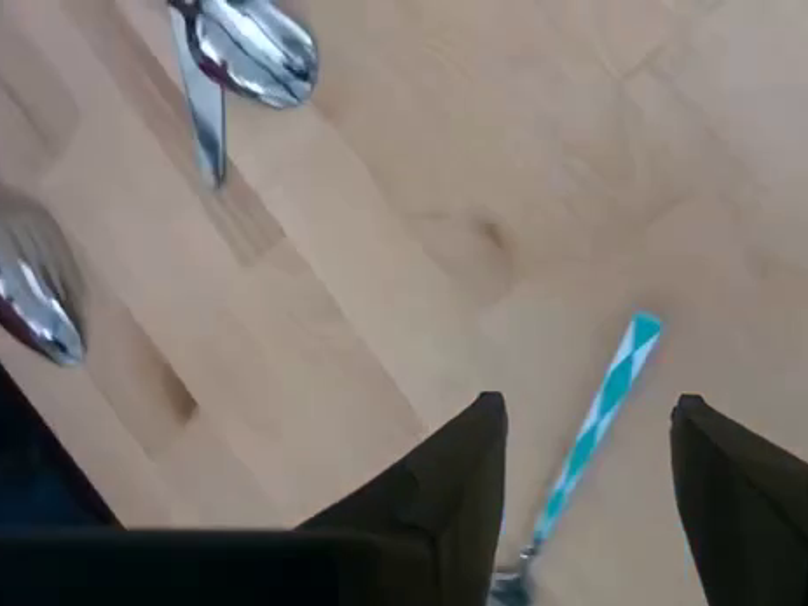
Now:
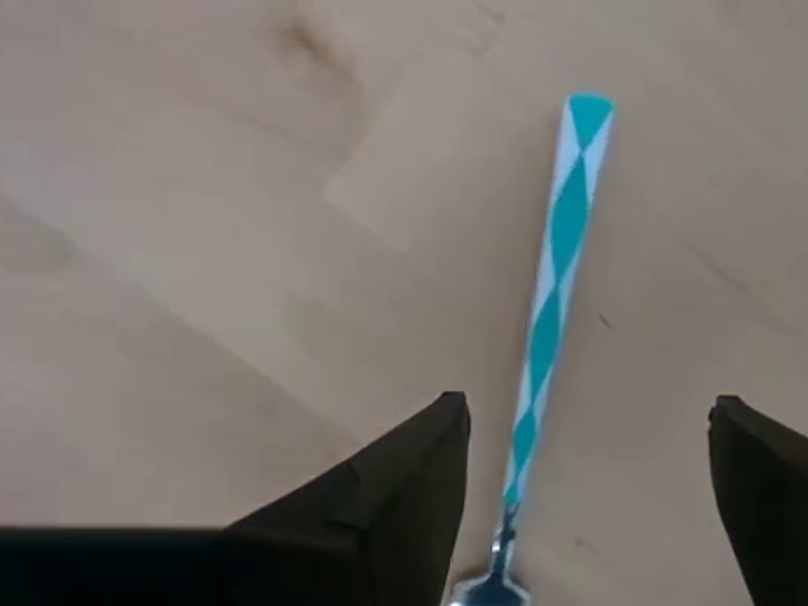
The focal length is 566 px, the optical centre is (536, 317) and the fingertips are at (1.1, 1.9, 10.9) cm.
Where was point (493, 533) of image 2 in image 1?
[523, 547]
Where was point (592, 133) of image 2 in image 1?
[642, 343]
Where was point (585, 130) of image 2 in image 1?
[639, 340]
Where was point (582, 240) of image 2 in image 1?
[621, 399]
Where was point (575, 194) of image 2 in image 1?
[622, 375]
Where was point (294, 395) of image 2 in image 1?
[430, 425]
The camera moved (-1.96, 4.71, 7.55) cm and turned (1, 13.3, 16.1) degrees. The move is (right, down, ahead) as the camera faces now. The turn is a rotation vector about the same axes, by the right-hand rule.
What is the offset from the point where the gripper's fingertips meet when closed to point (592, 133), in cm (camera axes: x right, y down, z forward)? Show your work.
Same point in image 1: (642, 343)
Lens distortion: small
Without the rotation = (642, 343) rotated by (-1, -13.3, -16.1) degrees = (515, 341)
Parallax in y = 341 - 133 = 208 px
Pixels from centre = 341 - 317 = 24 px
Depth = (focal length * move down - pixels from centre * move ahead) / parallax = (566 * 4.71 - 24 * 7.55) / 208 = (2665.86 - 181.2) / 208 = 2484.66 / 208 = 11.9 cm
Right of the camera = (x - centre x) * depth / focal length = (592 - 536) * 11.9 / 566 = 1.2 cm
Down from the camera = (y - centre y) * depth / focal length = (133 - 317) * 11.9 / 566 = -3.9 cm
From the fingertips = (right, down, depth) - fingertips = (1.2, -3.9, 11.9) - (1.1, 1.9, 10.9) = (0.1, -5.8, 1.0) cm
Between the fingers? no
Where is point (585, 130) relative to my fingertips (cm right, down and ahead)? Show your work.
Same point in image 1: (639, 340)
Lens distortion: small
Without the rotation = (639, 340) rotated by (-1, -13.3, -16.1) degrees = (512, 339)
Parallax in y = 339 - 130 = 209 px
Pixels from centre = 339 - 317 = 22 px
Depth = (focal length * move down - pixels from centre * move ahead) / parallax = (566 * 4.71 - 22 * 7.55) / 209 = (2665.86 - 166.1) / 209 = 2499.76 / 209 = 12.0 cm
Right of the camera = (x - centre x) * depth / focal length = (585 - 536) * 12.0 / 566 = 1.0 cm
Down from the camera = (y - centre y) * depth / focal length = (130 - 317) * 12.0 / 566 = -4.0 cm
From the fingertips = (right, down, depth) - fingertips = (1.0, -4.0, 12.0) - (1.1, 1.9, 10.9) = (-0.1, -5.9, 1.1) cm
Between the fingers? no
